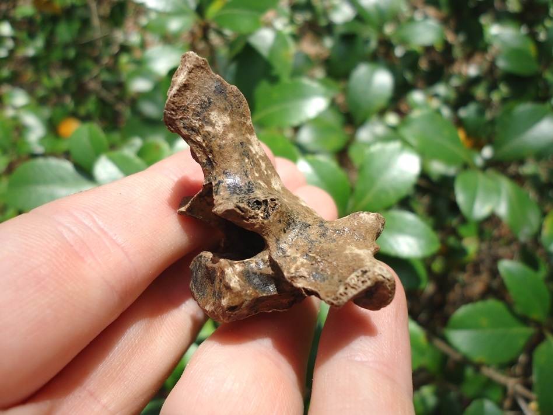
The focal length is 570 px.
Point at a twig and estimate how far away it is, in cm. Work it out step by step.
Location: (486, 370)
Edges: (429, 338), (534, 398)
Size in pixels = √((534 - 429)² + (398 - 338)²) = 121 px
Physical size ≈ 6.8 cm
Depth = focal length × physical size / size in pixels = 570 × 6.8 / 121 = 32.0 cm
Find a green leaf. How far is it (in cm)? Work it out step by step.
Location: (487, 332)
Edges: (448, 323), (526, 341)
Size in pixels = √((526 - 448)² + (341 - 323)²) = 80 px
Physical size ≈ 4.0 cm
Depth = focal length × physical size / size in pixels = 570 × 4.0 / 80 = 28.5 cm
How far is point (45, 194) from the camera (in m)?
0.269
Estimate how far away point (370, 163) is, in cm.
27.3
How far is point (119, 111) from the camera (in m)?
0.395
